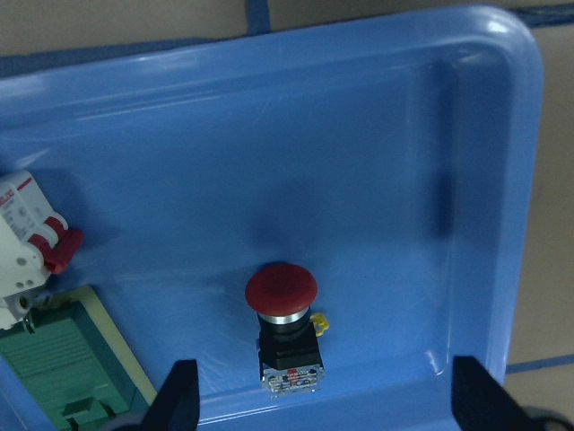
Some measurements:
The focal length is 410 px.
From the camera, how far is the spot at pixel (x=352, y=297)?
249 millimeters
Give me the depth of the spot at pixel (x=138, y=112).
182 millimeters
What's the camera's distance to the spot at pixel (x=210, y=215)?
211 millimeters
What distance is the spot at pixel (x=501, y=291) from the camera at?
216 millimeters
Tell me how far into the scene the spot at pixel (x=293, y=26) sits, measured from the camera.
175 millimeters
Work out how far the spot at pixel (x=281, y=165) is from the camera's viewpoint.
202 millimeters
